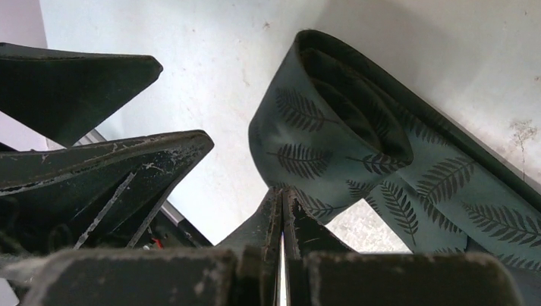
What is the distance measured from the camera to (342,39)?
0.181 metres

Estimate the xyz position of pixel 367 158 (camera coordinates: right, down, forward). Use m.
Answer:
(0.042, 0.002, 0.140)

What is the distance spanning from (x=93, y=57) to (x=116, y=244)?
0.104m

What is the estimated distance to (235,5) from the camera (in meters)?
0.220

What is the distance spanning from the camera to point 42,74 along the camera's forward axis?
17.5cm

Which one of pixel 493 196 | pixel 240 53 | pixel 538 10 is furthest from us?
pixel 240 53

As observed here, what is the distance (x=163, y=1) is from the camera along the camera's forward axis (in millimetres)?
266

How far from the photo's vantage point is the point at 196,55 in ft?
0.867

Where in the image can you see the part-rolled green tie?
(414, 187)

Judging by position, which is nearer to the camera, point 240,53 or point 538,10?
point 538,10

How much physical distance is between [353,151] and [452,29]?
0.242 feet

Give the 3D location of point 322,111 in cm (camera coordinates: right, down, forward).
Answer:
(2.3, -1.8, 14.2)

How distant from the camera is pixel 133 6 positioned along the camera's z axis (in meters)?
0.294

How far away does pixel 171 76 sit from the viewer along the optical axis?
0.971ft

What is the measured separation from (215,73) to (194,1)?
0.054m

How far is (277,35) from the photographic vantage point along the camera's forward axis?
0.208m

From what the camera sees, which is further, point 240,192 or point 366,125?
point 240,192

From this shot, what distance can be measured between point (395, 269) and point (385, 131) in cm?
12.8
